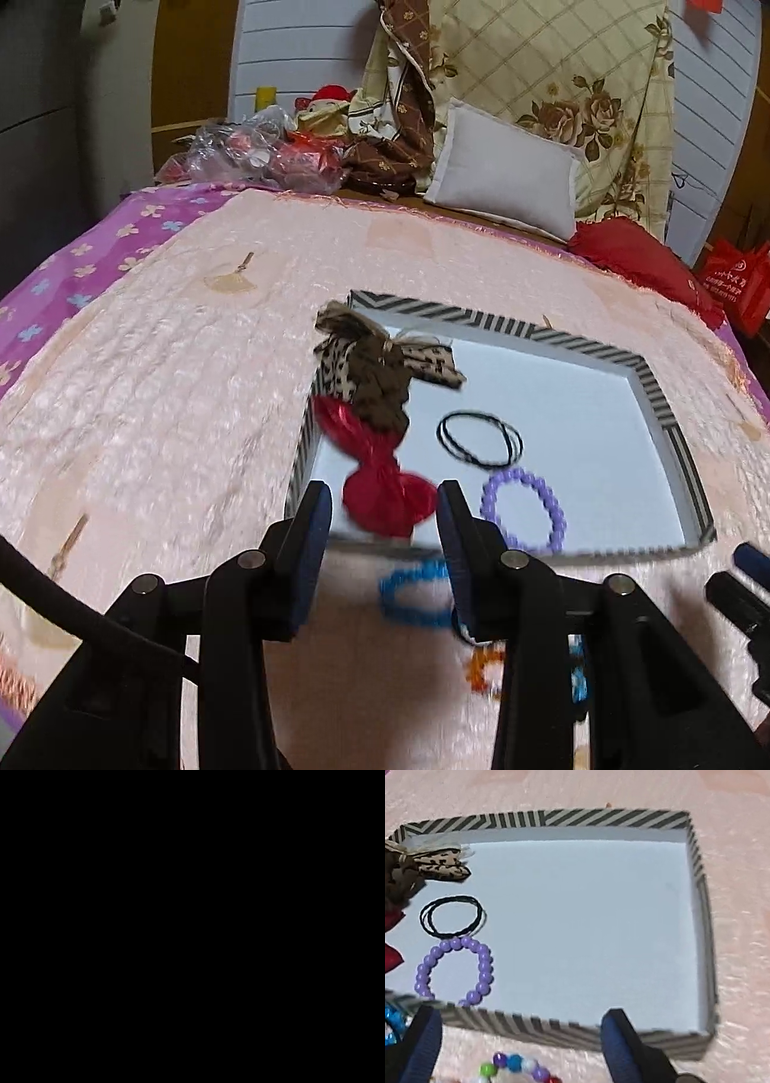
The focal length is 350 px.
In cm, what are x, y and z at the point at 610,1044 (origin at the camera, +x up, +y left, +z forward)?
(-3.8, -1.2, 10.9)

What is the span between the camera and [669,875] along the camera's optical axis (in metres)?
0.301

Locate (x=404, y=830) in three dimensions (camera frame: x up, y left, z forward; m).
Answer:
(0.119, 0.208, 0.374)

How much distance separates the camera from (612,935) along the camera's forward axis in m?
0.260

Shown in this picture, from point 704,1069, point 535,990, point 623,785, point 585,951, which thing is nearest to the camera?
point 704,1069

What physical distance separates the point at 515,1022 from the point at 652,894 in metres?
0.162

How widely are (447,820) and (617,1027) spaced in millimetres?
338

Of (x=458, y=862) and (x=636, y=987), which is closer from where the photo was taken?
(x=636, y=987)

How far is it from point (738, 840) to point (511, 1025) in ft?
0.992

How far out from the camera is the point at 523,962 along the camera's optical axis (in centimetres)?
25.0

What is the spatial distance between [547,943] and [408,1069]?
7.33 inches

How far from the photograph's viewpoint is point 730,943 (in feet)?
0.807

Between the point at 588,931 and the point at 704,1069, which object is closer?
the point at 704,1069

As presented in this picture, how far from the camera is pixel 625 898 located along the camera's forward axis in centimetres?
28.7

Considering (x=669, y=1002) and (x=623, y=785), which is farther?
(x=623, y=785)

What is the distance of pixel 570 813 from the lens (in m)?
0.335

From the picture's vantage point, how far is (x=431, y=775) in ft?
2.023

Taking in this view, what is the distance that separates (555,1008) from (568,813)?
7.96 inches

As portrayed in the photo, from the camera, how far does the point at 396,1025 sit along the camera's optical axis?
21.2 cm

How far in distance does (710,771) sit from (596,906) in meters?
0.347

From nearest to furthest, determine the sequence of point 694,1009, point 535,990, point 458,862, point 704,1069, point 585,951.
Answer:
point 704,1069 → point 694,1009 → point 535,990 → point 585,951 → point 458,862

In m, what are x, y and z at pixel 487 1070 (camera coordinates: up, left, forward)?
(-0.086, 0.052, 0.189)

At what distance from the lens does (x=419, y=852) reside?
329 mm
